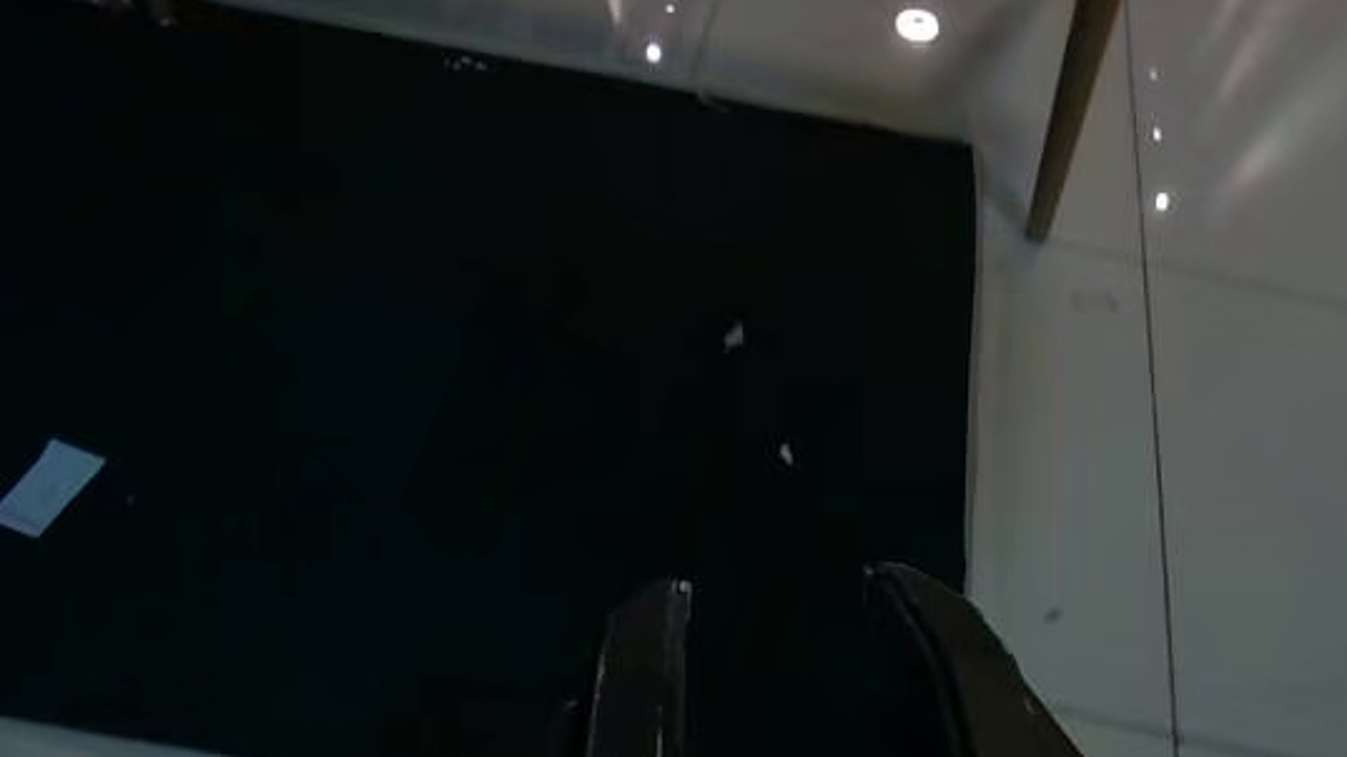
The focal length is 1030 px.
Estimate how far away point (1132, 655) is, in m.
0.86
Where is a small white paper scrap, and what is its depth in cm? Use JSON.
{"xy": [63, 467], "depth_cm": 88.1}
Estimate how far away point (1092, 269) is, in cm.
110.9
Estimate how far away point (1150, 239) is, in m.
1.15
